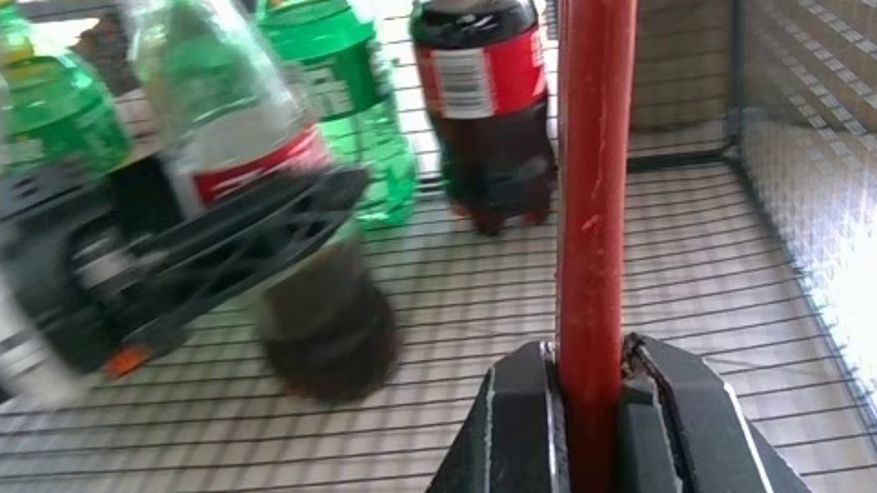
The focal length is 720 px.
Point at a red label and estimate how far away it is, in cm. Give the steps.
Location: (495, 79)
Endpoints: (423, 86), (543, 66)
Size in pixels = sqrt((543 - 423)^2 + (86 - 66)^2) = 122 px
Real size: about 5.5 cm
Distance = focal length * real size / size in pixels = 720 * 5.5 / 122 = 32.5 cm
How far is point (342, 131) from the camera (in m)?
0.343
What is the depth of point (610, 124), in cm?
7.7
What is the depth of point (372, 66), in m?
0.338
